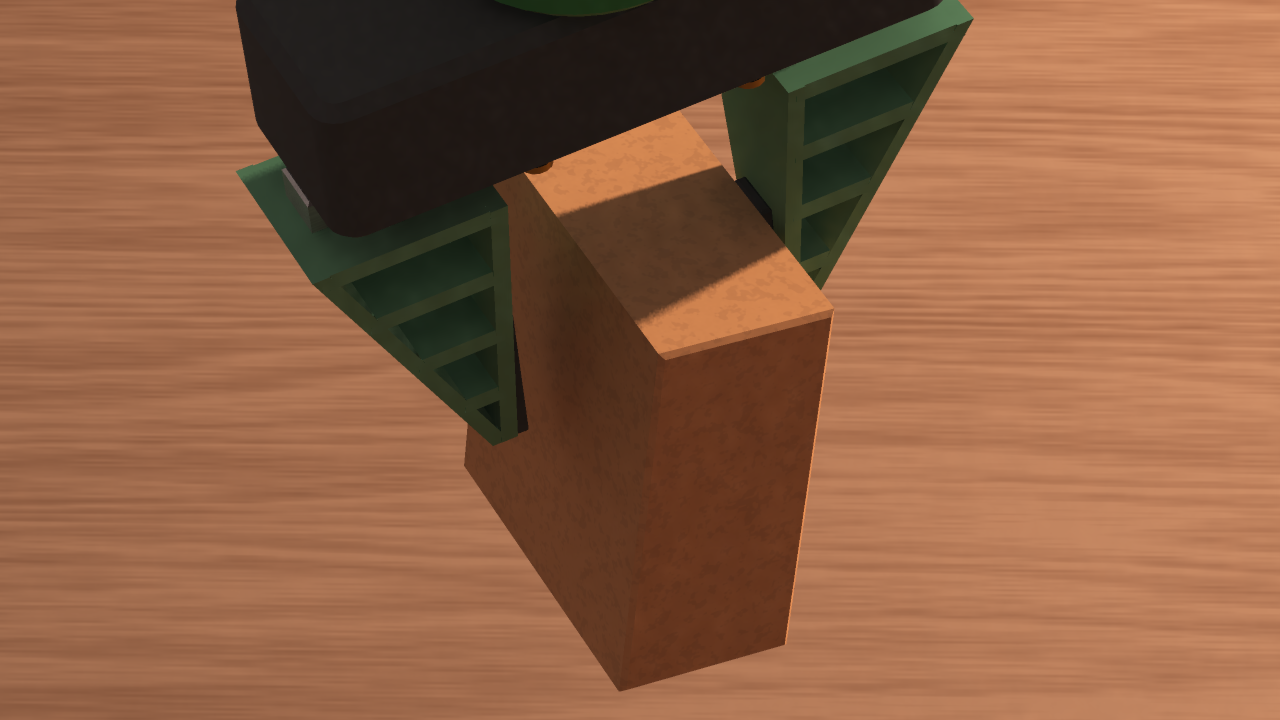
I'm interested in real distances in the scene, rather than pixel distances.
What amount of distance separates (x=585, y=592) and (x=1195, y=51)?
302mm

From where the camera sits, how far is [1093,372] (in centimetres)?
101.5

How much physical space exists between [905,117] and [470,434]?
0.325 feet

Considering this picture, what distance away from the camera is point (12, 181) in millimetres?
1044

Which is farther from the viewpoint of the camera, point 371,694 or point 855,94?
point 371,694

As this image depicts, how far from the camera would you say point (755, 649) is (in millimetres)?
813

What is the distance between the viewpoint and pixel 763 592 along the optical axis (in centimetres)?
80.5

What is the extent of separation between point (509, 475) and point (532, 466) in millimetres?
10

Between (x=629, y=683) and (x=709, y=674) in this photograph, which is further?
(x=709, y=674)

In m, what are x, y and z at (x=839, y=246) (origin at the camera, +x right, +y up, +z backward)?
(0.030, 0.017, -0.798)

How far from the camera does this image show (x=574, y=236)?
0.781 metres

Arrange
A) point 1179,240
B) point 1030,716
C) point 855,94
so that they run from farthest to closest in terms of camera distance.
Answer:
point 1179,240 → point 1030,716 → point 855,94

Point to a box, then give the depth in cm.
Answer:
[658,403], 76.8 cm

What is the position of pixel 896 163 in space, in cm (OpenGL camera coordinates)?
(5.1, 3.9, -104.8)

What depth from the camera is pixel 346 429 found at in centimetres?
100.6

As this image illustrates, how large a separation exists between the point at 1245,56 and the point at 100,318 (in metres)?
0.237

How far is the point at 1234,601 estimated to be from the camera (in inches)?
38.64

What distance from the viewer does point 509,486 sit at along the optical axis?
827 millimetres
